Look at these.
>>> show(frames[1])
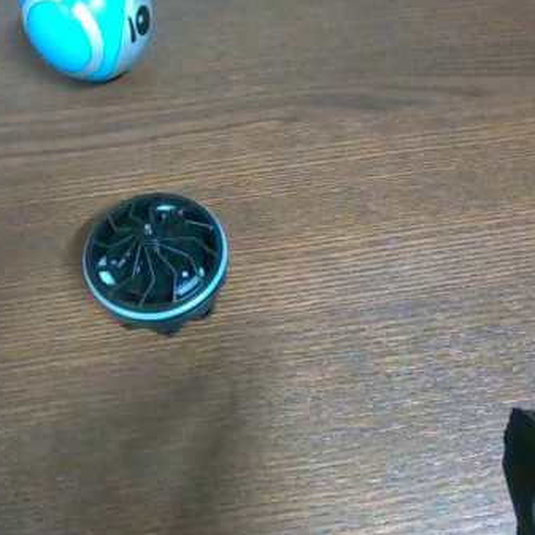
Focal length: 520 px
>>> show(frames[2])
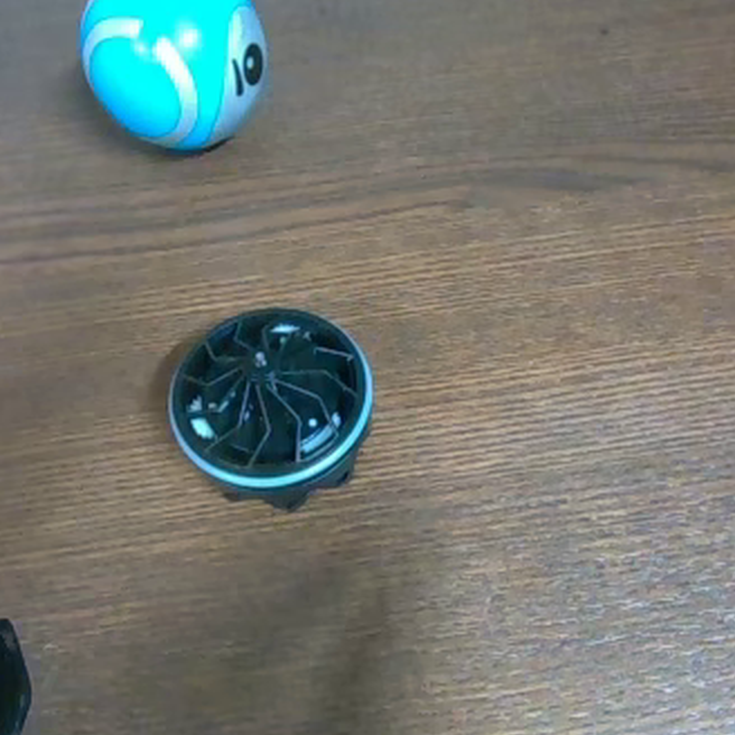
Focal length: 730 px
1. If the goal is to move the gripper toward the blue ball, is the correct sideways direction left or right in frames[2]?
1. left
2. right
1. left
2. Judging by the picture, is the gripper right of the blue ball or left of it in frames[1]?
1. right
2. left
1. right
